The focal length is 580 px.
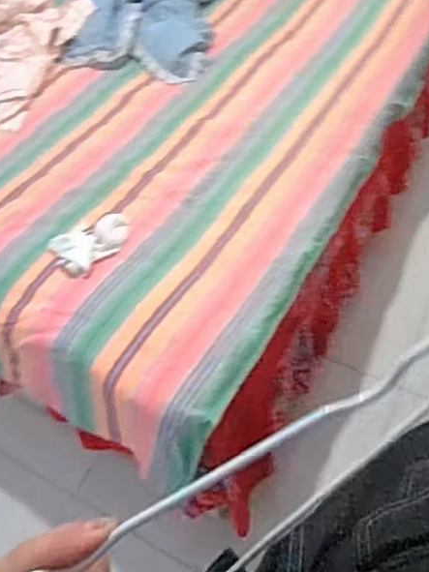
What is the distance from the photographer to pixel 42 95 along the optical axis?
1590mm

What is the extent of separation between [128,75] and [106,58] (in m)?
0.088

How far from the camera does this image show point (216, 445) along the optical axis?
1090mm

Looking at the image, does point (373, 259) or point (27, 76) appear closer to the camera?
point (27, 76)

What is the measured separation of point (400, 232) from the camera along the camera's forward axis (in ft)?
6.451

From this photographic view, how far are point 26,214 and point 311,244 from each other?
63.7cm

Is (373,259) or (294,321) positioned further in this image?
(373,259)

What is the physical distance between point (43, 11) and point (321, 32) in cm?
86.6

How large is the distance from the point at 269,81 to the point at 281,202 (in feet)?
1.582

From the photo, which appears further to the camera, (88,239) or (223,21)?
(223,21)

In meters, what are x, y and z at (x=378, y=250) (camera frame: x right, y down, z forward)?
(0.543, -0.127, 1.942)

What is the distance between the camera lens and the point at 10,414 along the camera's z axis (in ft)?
5.259

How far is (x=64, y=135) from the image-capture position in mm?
1516

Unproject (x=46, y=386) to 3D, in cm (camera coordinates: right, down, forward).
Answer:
(-34.0, 19.8, 121.7)

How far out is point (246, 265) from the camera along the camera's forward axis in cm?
119.5

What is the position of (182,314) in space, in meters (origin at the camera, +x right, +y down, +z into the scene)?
(-0.061, 0.048, 1.134)

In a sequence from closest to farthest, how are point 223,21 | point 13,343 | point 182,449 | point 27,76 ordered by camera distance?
point 182,449 → point 13,343 → point 27,76 → point 223,21

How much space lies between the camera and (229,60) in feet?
5.396

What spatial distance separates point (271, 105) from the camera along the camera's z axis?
150.4 centimetres

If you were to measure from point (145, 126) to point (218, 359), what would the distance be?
0.718m

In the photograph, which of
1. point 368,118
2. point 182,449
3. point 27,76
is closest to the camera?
point 182,449

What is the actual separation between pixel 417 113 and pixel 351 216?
0.505m

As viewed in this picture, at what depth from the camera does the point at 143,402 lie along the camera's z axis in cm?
105.4
